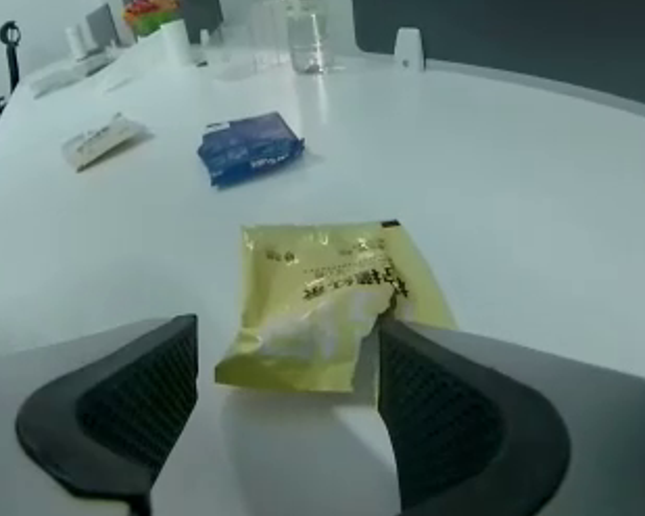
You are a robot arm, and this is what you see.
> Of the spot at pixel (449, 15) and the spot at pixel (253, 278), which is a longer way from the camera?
the spot at pixel (449, 15)
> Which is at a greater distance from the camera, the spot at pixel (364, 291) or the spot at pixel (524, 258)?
the spot at pixel (524, 258)
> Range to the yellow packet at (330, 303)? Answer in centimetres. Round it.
12 centimetres
